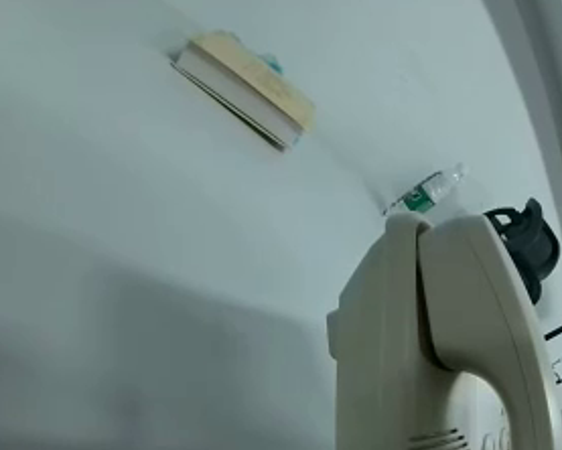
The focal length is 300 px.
Compute the depth of the telephone located at [429, 359] in camera coordinates. I need it in centimetres. It's about 8.6 centimetres away.
Compute the depth of the spot at pixel [321, 392] in camera coordinates. I need it in centimetres. It's about 24.6 centimetres away.
Compute the depth of the spot at pixel [532, 414] in camera coordinates. I need it in centimetres. It's about 5.9 centimetres away.
Compute the depth of the spot at pixel [246, 373] in camera coordinates. I need it in centimetres. It's about 21.7 centimetres away.
Compute the depth of the spot at pixel [506, 197] in camera coordinates. I need it in centimetres. It's about 112.9 centimetres away.
